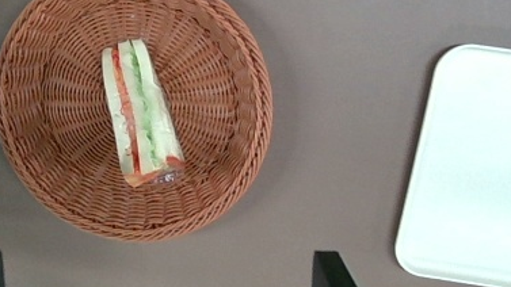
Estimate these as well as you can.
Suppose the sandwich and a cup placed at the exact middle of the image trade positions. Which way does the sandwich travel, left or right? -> right
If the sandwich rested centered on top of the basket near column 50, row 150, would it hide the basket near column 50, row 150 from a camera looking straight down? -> no
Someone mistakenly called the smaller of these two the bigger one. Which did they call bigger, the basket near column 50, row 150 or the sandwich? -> the sandwich
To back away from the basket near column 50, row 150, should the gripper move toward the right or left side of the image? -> right
